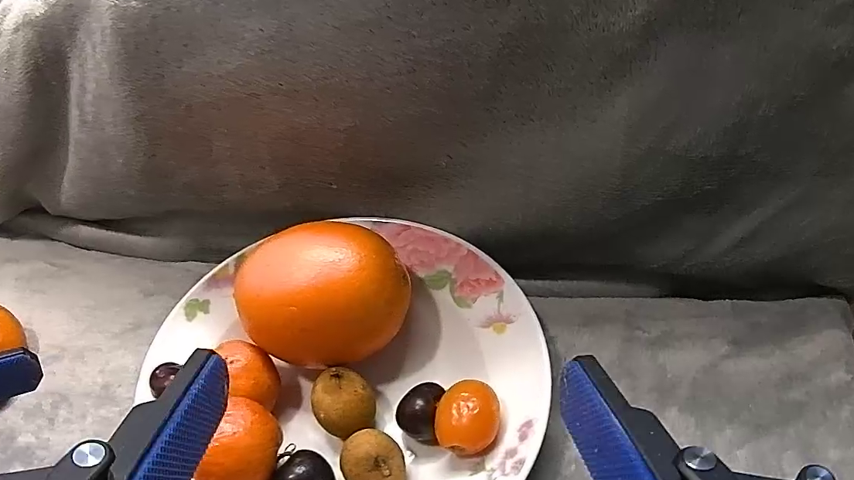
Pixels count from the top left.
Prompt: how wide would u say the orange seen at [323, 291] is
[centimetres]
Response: Just about 7.5 centimetres.

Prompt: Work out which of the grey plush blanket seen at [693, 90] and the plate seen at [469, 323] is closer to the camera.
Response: Looks like the grey plush blanket.

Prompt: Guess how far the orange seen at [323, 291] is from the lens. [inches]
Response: About 7.1 inches from the camera.

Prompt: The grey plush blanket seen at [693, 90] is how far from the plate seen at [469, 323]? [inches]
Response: Close to 5.5 inches.

